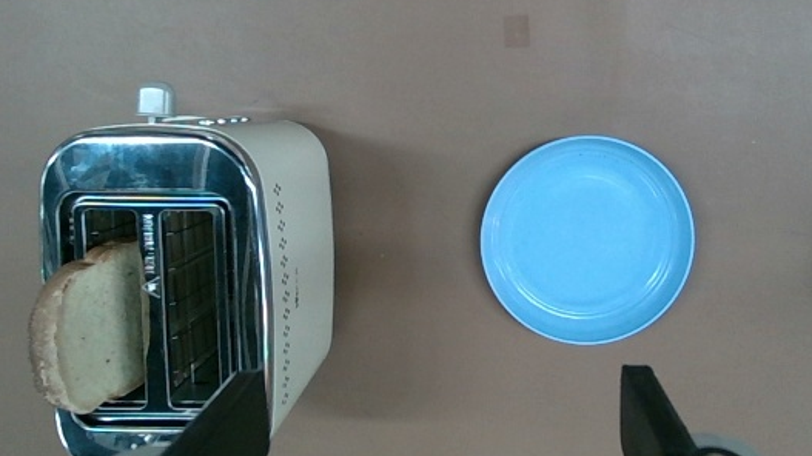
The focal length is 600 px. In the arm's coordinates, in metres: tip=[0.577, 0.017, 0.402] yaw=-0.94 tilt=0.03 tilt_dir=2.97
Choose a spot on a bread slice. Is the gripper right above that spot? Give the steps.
Bread slice: pixel (88, 322)
Spot straight below the gripper: (485, 174)
Offset right in the picture ≈ -0.250 m
Offset up in the picture ≈ -0.064 m
Picture right, in the arm's axes = (cos(yaw), sin(yaw)) = (cos(-0.94), sin(-0.94)) = (0.590, -0.808)
Picture up, in the arm's axes = (-sin(yaw), cos(yaw)) = (0.808, 0.590)
Move = offset right × picture right + offset up × picture up = -0.250 × (0.590, -0.808) + (-0.064) × (0.808, 0.590) = (-0.199, 0.164) m
Target = tip + move = (0.577, 0.017) + (-0.199, 0.164) = (0.378, 0.181) m
Length of the move = √((-0.199)² + 0.164²) = 0.258 m
Lined up (within 0.02 m)? 0.258 ≥ 0.02, so no
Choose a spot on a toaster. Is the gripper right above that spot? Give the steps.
Toaster: pixel (222, 199)
Spot straight below the gripper: (485, 174)
Offset right in the picture ≈ -0.169 m
Offset up in the picture ≈ 0.011 m, after correcting for the viewing angle (in raw pixels, the point is below the landing spot)
Picture right, in the arm's axes = (cos(yaw), sin(yaw)) = (cos(-0.94), sin(-0.94)) = (0.590, -0.808)
Picture up, in the arm's axes = (-sin(yaw), cos(yaw)) = (0.808, 0.590)
Move = offset right × picture right + offset up × picture up = -0.169 × (0.590, -0.808) + 0.011 × (0.808, 0.590) = (-0.091, 0.143) m
Target = tip + move = (0.577, 0.017) + (-0.091, 0.143) = (0.486, 0.160) m
Length of the move = √((-0.091)² + 0.143²) = 0.169 m
Lined up (within 0.02 m)? 0.169 ≥ 0.02, so no
